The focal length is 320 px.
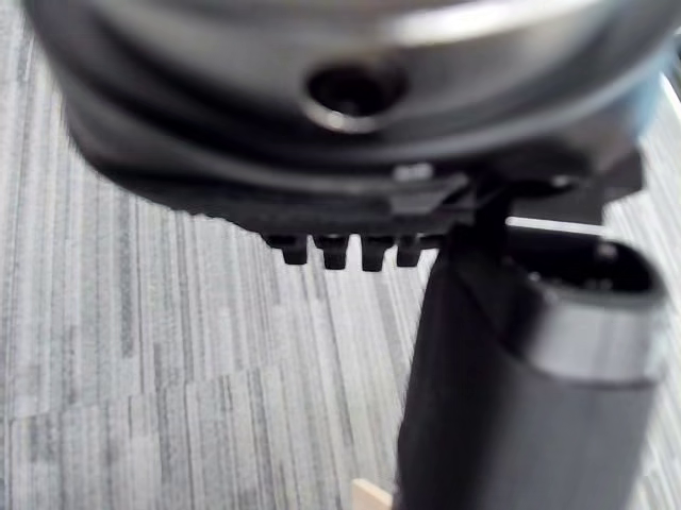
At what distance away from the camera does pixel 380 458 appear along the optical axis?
0.556 m

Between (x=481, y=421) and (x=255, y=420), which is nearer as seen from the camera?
(x=481, y=421)

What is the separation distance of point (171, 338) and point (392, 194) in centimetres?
51.5

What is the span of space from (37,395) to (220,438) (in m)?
0.228

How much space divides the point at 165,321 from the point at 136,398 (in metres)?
0.108

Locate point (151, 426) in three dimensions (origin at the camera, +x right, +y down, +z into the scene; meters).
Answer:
(-0.276, 0.203, 0.430)

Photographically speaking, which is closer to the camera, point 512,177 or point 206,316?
point 512,177

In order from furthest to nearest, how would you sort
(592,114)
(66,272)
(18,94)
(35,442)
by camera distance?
(18,94) > (66,272) > (35,442) > (592,114)

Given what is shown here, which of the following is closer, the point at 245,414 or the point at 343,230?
the point at 343,230

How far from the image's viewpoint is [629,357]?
4.0 centimetres

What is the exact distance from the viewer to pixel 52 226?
1.427 feet

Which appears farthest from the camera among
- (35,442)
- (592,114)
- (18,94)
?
(18,94)

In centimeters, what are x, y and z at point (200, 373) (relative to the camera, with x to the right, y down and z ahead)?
(-23.1, 14.5, 47.4)

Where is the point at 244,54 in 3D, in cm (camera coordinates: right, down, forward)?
(-1.4, -2.8, 3.9)

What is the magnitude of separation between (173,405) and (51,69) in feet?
1.659

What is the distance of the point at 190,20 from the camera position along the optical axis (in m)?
0.037

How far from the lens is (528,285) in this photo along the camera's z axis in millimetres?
42

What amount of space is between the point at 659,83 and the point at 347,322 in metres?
0.570

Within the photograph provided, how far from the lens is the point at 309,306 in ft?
1.887

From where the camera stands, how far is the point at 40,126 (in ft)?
1.539

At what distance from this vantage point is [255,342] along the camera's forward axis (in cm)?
52.0

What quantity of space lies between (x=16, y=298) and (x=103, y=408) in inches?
7.08

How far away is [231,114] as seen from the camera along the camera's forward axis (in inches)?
1.67
